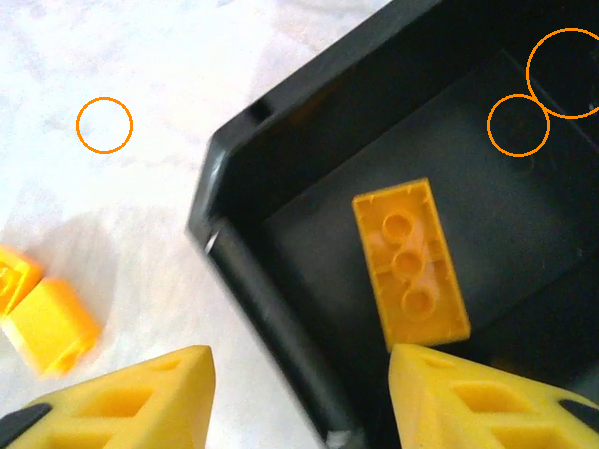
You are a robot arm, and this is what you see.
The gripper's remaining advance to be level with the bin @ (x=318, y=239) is 9.2 cm.
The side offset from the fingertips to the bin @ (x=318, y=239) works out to 1.0 cm to the right.
